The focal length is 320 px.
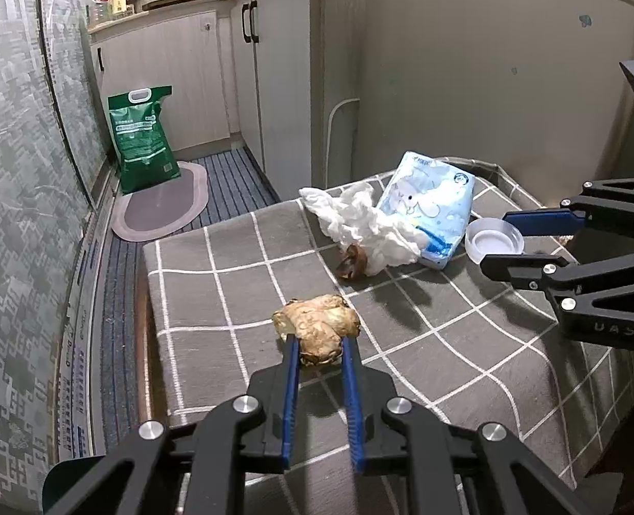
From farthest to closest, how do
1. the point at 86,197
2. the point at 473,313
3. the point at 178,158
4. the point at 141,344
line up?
the point at 178,158 > the point at 86,197 > the point at 473,313 > the point at 141,344

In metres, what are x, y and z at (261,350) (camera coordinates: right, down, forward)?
(-0.027, 0.045, 0.147)

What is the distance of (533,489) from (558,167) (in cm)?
26.1

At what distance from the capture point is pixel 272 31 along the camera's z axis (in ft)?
1.921

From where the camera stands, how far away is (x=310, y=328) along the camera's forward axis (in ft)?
0.401

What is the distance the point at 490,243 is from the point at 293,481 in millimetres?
178

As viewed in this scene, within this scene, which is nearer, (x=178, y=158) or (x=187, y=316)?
(x=187, y=316)

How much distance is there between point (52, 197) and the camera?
56.2 cm

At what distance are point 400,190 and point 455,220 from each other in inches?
1.63

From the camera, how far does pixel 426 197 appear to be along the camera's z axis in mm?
198

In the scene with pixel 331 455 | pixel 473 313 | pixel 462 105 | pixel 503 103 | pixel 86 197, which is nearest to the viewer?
pixel 331 455

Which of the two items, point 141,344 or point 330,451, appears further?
point 141,344

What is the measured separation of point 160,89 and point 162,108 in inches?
3.51

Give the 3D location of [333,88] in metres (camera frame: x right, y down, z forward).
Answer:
(0.028, -0.292, 0.491)

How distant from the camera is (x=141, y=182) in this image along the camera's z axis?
44.26 inches

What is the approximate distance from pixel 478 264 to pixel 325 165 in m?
0.446

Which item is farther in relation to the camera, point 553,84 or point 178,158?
point 178,158

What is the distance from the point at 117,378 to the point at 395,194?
2.277 feet

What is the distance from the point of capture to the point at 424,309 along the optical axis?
167 millimetres

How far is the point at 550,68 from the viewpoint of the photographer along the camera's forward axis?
17.2 centimetres

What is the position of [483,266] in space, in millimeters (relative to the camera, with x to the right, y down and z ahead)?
(98, 5, 168)

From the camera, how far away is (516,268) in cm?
14.7

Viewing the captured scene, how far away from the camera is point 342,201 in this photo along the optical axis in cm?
19.5
